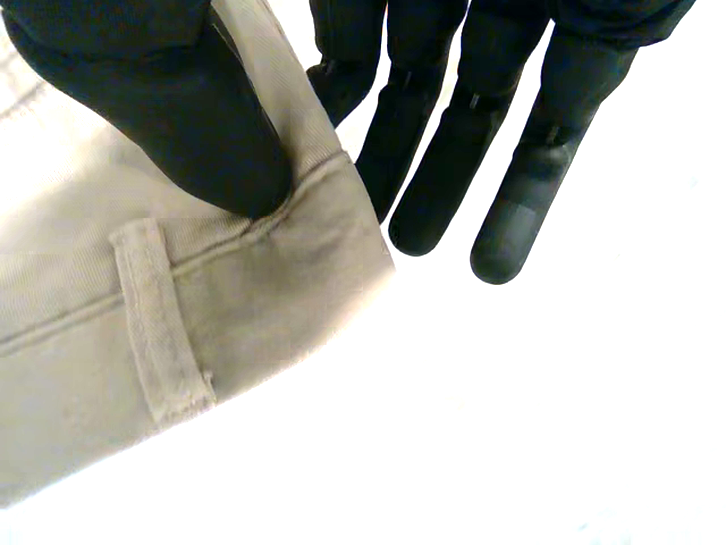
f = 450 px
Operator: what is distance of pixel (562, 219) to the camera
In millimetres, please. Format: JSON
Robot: {"answer_mm": 585}
